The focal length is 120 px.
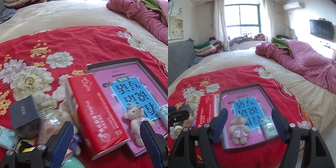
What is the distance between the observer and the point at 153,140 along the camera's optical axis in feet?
0.236

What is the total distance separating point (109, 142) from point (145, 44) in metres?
0.605

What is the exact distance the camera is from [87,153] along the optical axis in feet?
0.742

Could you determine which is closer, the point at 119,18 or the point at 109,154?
the point at 109,154

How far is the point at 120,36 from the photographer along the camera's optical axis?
606 millimetres

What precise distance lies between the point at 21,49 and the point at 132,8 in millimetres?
903

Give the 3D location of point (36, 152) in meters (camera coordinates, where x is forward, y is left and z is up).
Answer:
(0.070, 0.037, -0.047)

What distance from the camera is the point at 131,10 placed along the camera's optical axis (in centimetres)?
82.8

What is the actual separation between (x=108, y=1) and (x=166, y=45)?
77.4 centimetres

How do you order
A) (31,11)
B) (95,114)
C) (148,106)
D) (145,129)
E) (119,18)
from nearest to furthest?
1. (145,129)
2. (95,114)
3. (148,106)
4. (119,18)
5. (31,11)

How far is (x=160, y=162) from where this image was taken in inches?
2.06

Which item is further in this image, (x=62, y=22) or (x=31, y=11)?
(x=31, y=11)

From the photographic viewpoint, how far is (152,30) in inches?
27.74

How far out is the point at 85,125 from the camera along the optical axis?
205 mm

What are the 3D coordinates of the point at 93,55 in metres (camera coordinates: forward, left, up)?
(0.479, -0.037, 0.118)

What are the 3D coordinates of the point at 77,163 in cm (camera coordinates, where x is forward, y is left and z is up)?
(19.8, 2.1, -15.6)

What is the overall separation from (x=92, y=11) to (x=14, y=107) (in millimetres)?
1058

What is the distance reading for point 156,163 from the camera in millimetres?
58

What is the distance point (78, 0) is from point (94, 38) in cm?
124.9

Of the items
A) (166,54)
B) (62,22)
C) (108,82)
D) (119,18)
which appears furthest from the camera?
(119,18)

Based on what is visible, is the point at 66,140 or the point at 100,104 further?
the point at 100,104

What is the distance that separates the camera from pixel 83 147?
0.746ft

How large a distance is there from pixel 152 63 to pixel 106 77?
0.236 meters
